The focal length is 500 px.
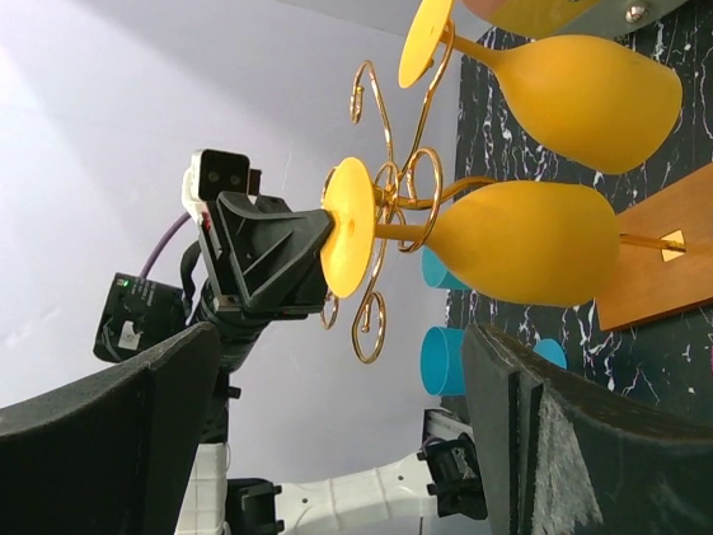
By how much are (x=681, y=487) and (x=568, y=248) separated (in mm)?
249

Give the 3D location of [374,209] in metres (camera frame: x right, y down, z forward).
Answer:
(0.009, -0.028, 0.242)

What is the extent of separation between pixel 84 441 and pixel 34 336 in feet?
2.762

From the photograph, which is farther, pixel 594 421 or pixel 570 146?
pixel 570 146

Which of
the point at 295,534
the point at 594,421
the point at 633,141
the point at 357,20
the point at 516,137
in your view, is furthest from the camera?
the point at 357,20

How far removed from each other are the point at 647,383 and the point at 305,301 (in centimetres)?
38.0

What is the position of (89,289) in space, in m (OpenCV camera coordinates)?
(-0.428, 0.035, 0.805)

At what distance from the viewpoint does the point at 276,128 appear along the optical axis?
916 millimetres

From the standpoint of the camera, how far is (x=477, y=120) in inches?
36.03

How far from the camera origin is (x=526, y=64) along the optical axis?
314 millimetres

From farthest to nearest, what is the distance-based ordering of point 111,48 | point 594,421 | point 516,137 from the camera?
point 111,48
point 516,137
point 594,421

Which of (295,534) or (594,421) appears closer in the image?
(594,421)

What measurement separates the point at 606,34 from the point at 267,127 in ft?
1.864

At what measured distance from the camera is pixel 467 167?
0.930m

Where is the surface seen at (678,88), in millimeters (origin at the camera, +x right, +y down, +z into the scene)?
(212, -118, 323)

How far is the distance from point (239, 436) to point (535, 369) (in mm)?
833

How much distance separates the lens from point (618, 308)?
0.521 metres

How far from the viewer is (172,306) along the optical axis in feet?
1.260

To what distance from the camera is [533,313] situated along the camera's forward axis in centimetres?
69.0

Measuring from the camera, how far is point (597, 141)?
12.57 inches

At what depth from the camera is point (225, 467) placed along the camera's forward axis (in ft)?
1.615

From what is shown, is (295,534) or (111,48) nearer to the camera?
(295,534)

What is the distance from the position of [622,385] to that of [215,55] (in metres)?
0.823
